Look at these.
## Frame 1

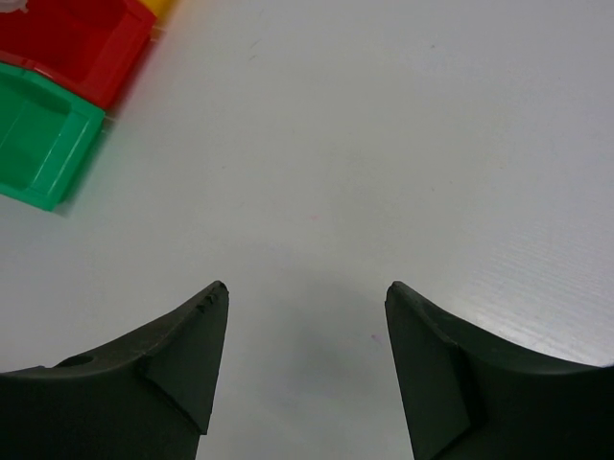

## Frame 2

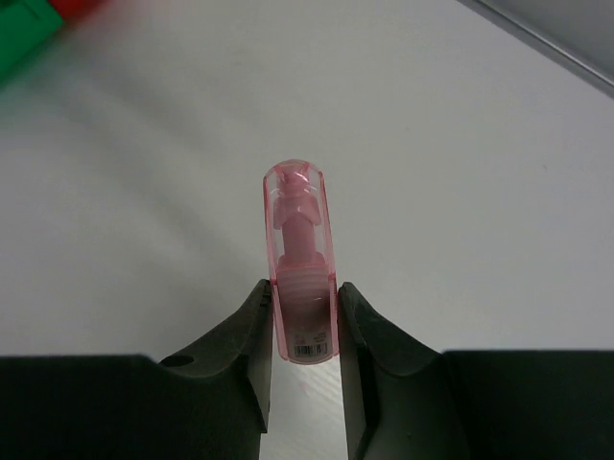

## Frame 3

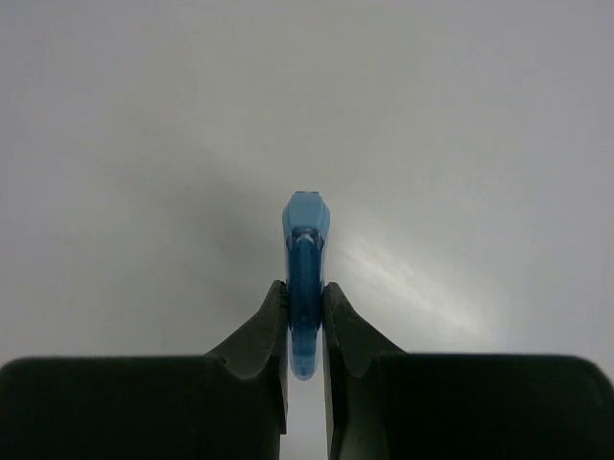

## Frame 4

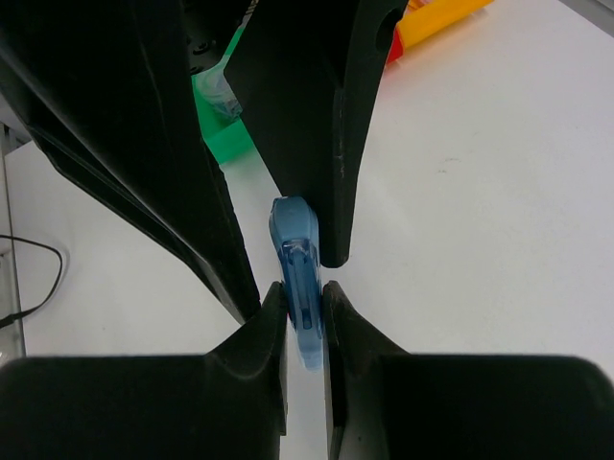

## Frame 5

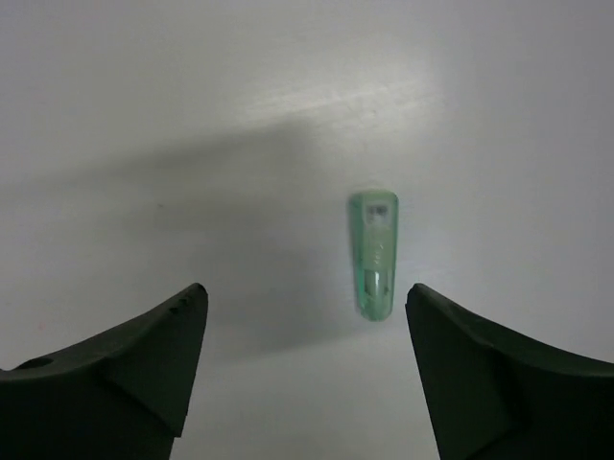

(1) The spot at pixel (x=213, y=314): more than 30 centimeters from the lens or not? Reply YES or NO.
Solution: NO
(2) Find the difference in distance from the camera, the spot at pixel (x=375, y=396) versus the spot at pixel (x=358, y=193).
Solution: 3.6 centimeters
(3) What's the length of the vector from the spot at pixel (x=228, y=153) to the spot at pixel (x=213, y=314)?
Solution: 10.4 centimeters
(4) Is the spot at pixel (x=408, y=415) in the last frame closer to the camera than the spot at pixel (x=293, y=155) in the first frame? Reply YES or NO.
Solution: YES
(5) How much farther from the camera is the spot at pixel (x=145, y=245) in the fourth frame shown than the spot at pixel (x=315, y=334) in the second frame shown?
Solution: 27.2 centimeters
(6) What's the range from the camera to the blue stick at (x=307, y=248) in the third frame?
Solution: 11.0 centimeters
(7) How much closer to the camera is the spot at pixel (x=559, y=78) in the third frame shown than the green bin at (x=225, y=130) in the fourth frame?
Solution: 10.5 centimeters
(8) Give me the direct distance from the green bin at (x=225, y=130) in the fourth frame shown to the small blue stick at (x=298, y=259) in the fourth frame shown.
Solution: 31.4 centimeters
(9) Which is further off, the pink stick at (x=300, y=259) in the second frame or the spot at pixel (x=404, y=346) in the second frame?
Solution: the pink stick at (x=300, y=259) in the second frame
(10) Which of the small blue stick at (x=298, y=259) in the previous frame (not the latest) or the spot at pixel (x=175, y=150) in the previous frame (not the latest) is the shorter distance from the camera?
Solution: the spot at pixel (x=175, y=150) in the previous frame (not the latest)
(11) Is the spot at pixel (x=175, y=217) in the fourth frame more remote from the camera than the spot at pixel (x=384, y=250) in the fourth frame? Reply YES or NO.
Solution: NO
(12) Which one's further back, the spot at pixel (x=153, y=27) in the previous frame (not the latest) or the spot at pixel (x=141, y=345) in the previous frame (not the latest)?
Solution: the spot at pixel (x=141, y=345) in the previous frame (not the latest)
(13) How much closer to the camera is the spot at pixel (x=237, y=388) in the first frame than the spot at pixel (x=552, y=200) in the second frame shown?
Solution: 6.2 centimeters
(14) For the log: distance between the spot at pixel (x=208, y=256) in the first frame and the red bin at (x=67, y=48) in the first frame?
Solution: 34.7 centimeters
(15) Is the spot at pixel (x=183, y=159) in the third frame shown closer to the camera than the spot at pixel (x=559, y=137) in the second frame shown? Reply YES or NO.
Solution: YES
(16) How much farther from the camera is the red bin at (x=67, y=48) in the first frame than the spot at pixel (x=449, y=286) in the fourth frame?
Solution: 13.1 centimeters
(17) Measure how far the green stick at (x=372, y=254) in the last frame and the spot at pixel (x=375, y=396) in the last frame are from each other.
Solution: 10.7 centimeters
